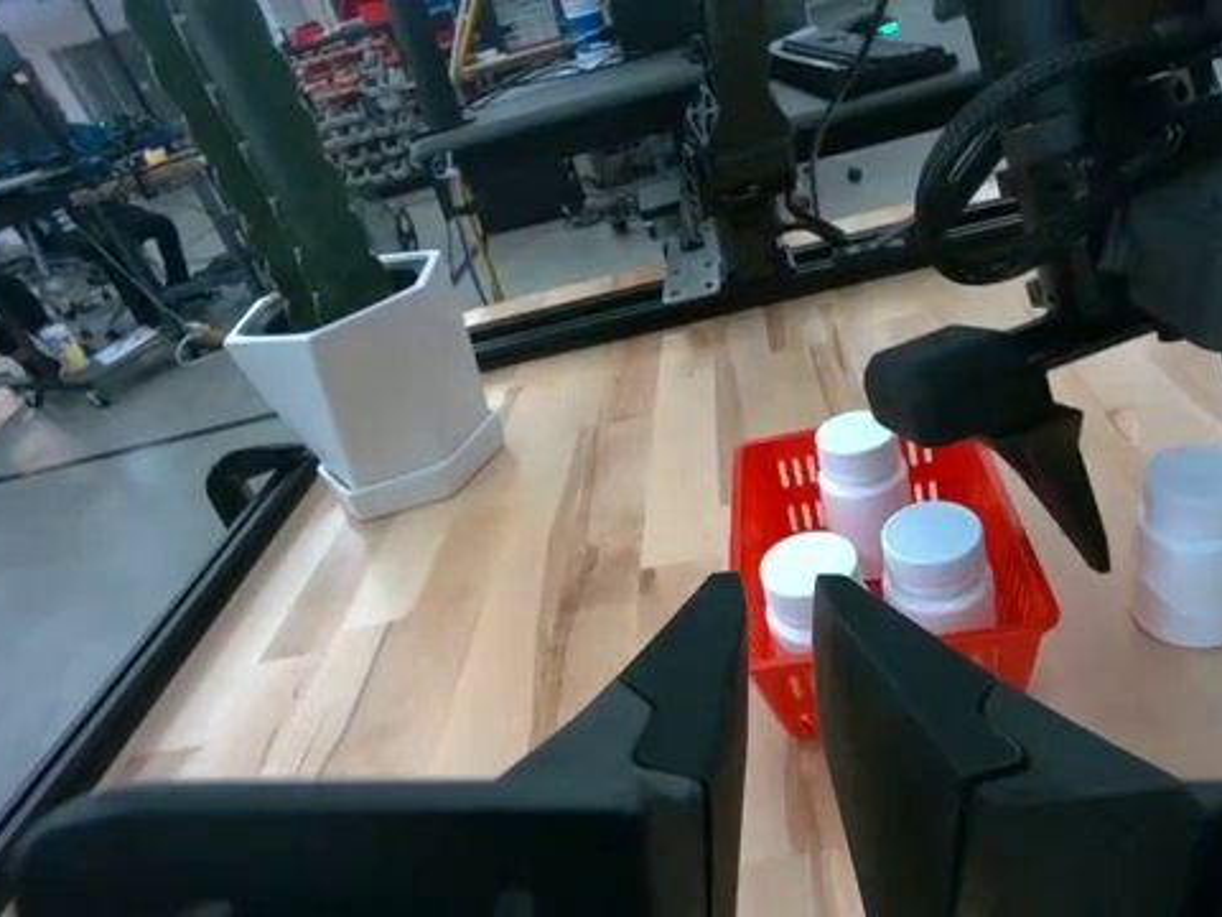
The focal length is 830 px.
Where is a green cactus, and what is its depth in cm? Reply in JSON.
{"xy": [220, 67], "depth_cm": 44.9}
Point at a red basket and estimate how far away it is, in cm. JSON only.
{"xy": [775, 495], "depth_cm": 41.2}
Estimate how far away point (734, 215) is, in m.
0.668
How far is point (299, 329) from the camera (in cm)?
52.0
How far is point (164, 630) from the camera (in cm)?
47.4
